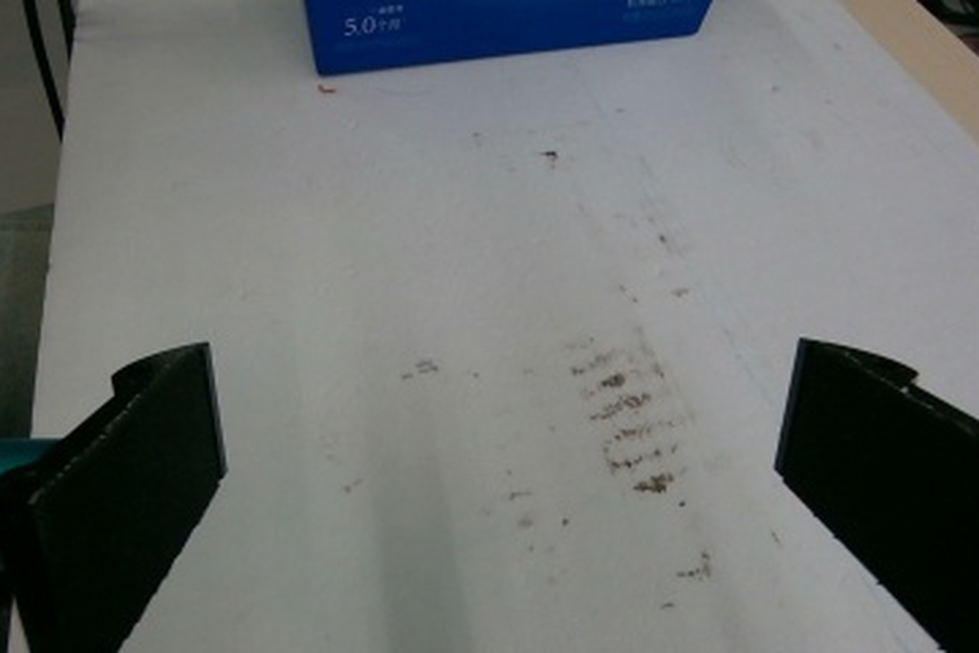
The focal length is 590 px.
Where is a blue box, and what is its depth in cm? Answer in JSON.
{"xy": [499, 31], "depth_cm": 34.6}
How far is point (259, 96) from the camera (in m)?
0.339
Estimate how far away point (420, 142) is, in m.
0.324
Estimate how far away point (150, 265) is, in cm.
28.0
